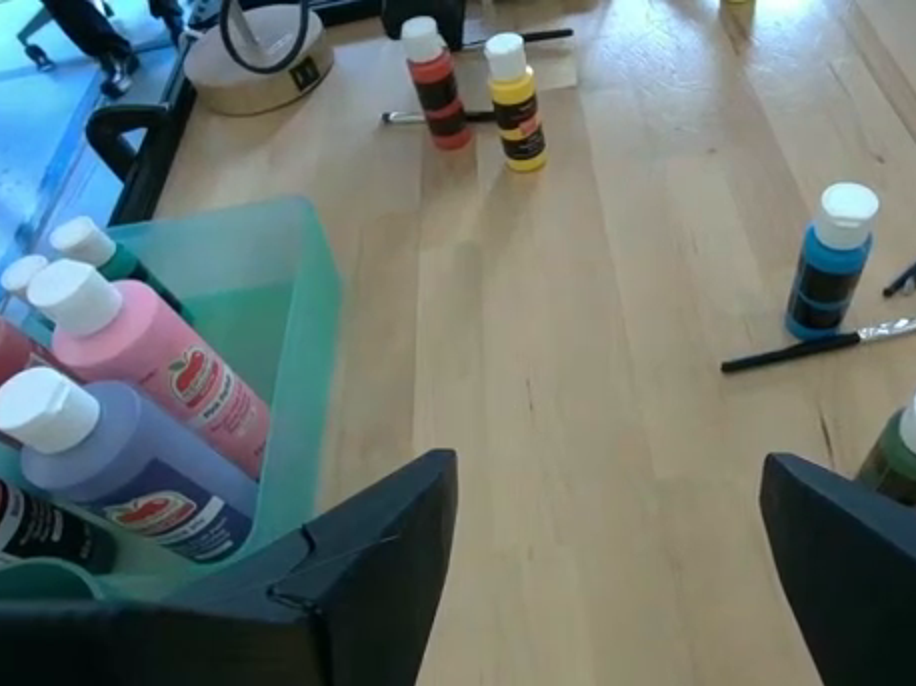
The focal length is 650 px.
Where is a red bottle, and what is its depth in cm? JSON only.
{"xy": [419, 33], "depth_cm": 47.1}
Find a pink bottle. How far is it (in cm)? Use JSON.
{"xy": [127, 341], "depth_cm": 28.6}
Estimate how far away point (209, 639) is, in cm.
4.2
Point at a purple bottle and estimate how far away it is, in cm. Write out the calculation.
Position in the image: (113, 457)
Edges: (98, 514), (151, 402)
Apparent size = √((151 − 98)² + (514 − 402)²) = 124 px
Actual size ≈ 5.1 cm
Distance = focal length × actual size ÷ apparent size = 650 × 5.1 ÷ 124 = 26.7 cm
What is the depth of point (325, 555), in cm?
6.8
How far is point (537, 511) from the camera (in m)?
0.36
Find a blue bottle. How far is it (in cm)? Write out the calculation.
Position in the image: (837, 237)
Edges: (803, 252), (860, 271)
Apparent size = √((860 − 803)² + (271 − 252)²) = 60 px
Actual size ≈ 3.1 cm
Distance = focal length × actual size ÷ apparent size = 650 × 3.1 ÷ 60 = 33.6 cm
